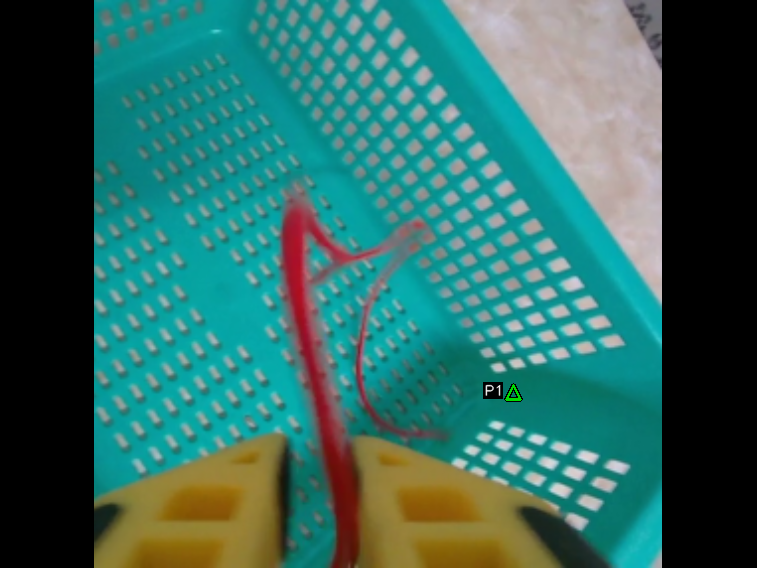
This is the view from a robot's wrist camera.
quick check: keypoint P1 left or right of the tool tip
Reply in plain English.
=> Going by the photo, right.
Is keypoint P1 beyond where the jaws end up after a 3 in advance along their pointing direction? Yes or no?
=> Yes
